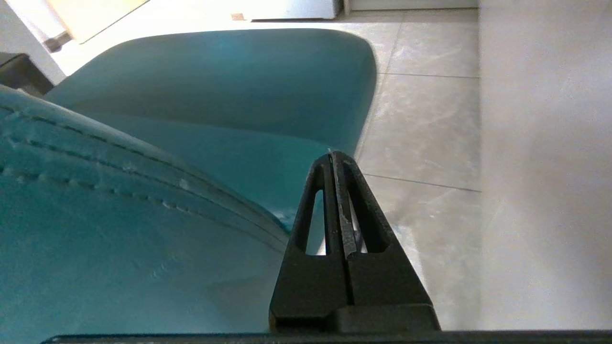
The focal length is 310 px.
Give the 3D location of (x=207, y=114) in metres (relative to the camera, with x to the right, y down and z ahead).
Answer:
(-0.091, -0.054, 0.283)

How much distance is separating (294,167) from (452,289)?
2.194 feet

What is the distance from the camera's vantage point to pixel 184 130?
0.885 feet

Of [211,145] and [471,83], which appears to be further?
[471,83]

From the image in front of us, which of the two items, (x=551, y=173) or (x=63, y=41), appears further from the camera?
(x=63, y=41)

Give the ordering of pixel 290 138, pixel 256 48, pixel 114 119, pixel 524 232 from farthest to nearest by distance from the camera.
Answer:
pixel 524 232 > pixel 256 48 > pixel 114 119 > pixel 290 138

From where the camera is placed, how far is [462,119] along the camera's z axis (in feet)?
3.518

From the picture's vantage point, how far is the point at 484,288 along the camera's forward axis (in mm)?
604

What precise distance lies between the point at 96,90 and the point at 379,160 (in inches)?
32.78

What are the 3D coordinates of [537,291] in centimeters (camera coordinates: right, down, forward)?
(28.0, 14.3, 36.1)

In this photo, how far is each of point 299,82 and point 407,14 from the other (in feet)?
5.319

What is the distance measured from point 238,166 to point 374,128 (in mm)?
961

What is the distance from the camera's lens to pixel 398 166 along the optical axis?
0.990 metres

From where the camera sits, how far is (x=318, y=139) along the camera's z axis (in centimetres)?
23.7

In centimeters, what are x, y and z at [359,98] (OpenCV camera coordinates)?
(5.1, -7.1, 29.1)

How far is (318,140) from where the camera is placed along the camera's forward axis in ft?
0.777

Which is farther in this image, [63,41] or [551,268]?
[63,41]

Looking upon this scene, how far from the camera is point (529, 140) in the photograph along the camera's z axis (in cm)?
48.3

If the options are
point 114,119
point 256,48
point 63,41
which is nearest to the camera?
point 114,119

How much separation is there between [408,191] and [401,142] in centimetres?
21.5

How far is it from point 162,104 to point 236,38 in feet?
0.498

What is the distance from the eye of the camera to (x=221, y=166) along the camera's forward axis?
0.765 feet

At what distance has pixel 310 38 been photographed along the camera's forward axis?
1.183 feet
